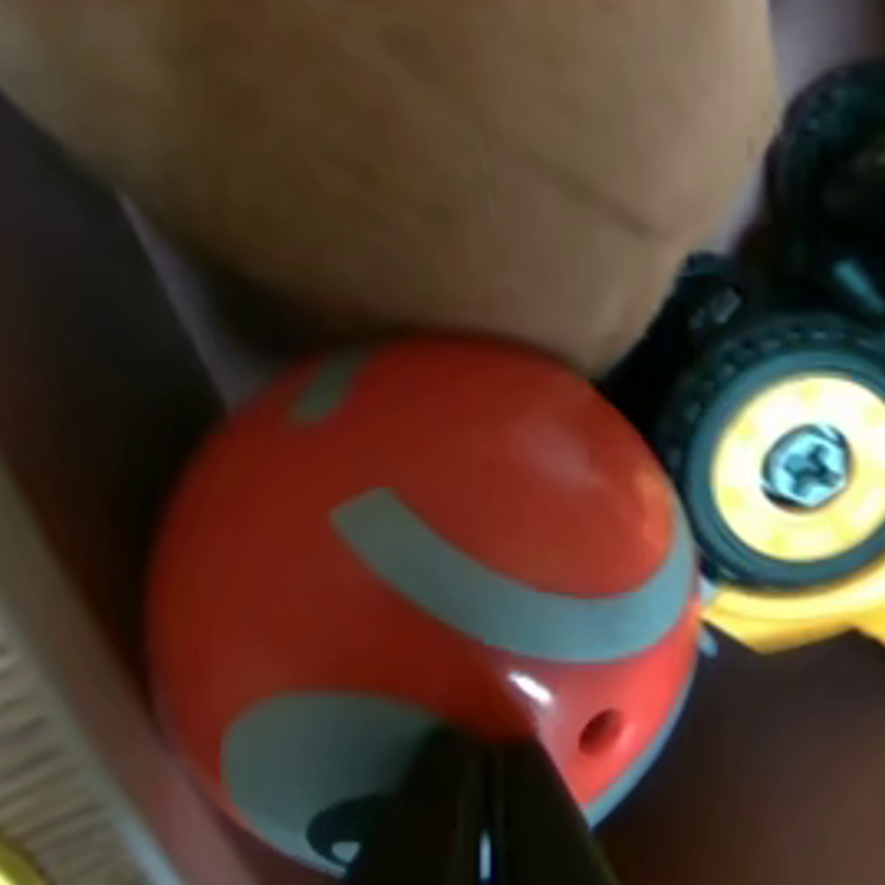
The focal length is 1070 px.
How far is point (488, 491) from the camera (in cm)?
9.6
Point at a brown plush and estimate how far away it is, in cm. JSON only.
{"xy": [376, 21], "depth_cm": 9.1}
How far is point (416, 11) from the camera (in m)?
0.091
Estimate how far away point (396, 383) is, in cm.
10.2
